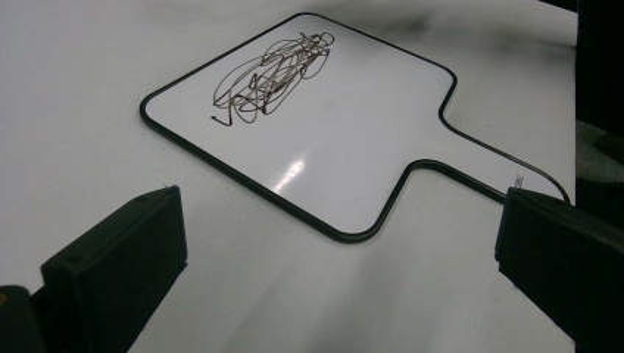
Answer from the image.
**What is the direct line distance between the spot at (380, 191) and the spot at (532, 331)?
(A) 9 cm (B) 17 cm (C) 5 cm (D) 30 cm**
(A)

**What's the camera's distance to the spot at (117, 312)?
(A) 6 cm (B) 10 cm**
(A)

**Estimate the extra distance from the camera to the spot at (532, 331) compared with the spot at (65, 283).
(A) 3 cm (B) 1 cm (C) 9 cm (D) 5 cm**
(C)

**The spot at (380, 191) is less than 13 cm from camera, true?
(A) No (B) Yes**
(A)

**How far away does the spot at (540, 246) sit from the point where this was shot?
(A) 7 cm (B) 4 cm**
(A)

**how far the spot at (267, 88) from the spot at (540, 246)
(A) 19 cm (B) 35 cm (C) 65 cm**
(A)

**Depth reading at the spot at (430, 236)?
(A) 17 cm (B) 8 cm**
(A)

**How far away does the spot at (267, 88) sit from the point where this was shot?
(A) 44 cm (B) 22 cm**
(B)

